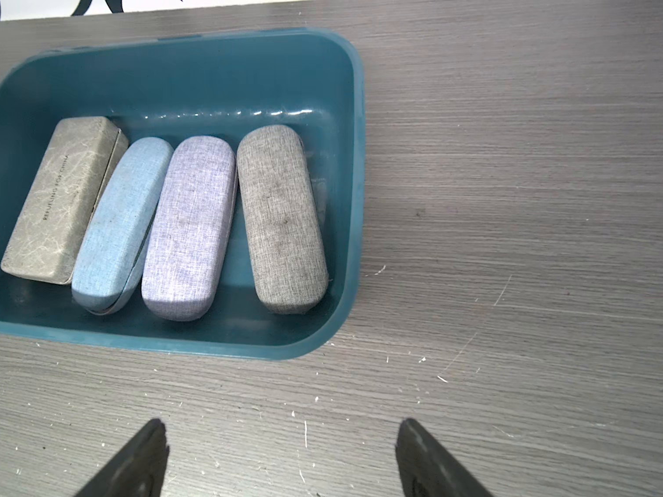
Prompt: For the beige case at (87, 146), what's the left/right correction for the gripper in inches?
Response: left by 7.6 inches

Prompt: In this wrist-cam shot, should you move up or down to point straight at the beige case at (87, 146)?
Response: up

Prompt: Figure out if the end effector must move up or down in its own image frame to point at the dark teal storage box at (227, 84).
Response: up

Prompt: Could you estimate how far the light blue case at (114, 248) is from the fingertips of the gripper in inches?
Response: roughly 8.3 inches

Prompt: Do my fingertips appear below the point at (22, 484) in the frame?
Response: no

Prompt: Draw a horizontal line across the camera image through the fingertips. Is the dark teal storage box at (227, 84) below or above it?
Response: above

